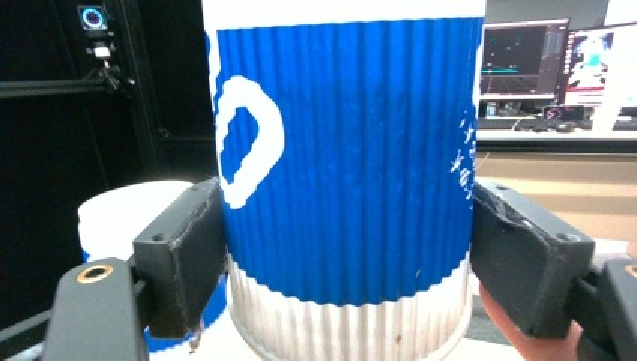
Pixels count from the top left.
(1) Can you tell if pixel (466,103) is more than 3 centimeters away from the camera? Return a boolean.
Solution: True
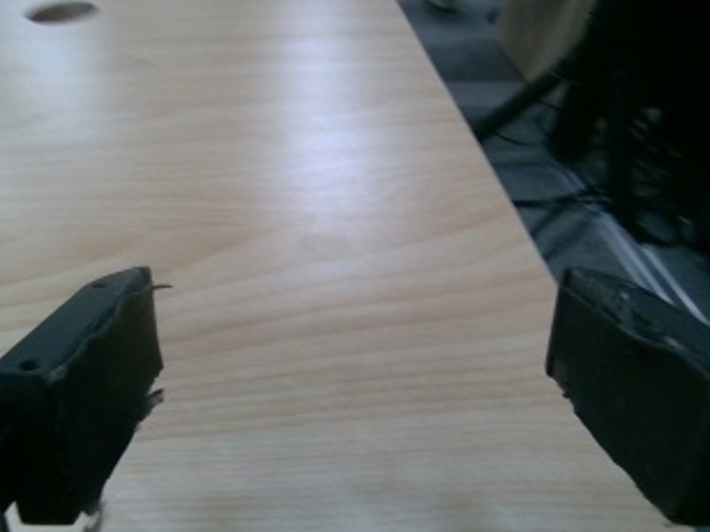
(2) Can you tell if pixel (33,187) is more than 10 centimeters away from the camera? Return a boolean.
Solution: True
